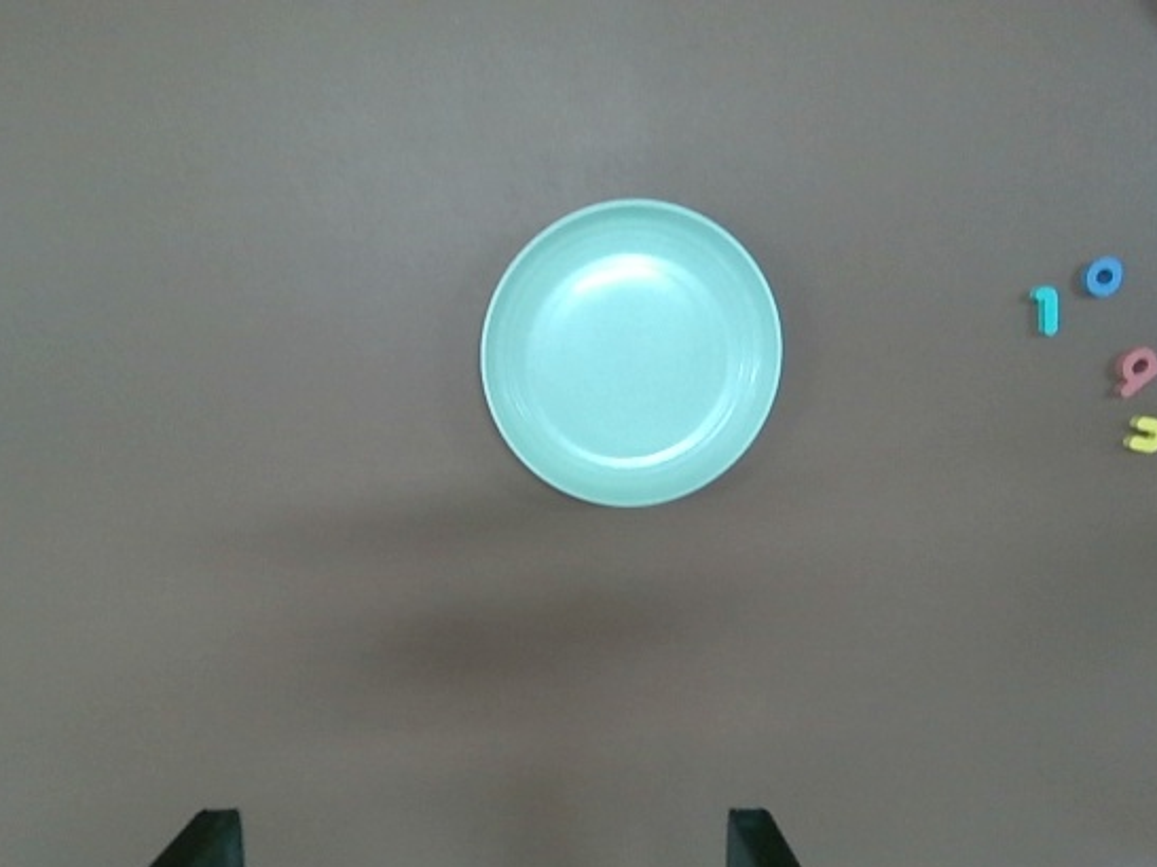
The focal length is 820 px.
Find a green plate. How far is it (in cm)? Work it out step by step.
Pixel: (633, 328)
Edge pixels: (523, 462), (738, 246)
Apparent size = sqrt((738 - 523)**2 + (462 - 246)**2) = 305 px
True size ~ 19.6 cm
Distance = focal length * true size / apparent size = 820 * 19.6 / 305 = 52.7 cm
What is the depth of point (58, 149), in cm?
51.5
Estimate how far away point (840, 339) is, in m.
0.56
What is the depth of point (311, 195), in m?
0.53
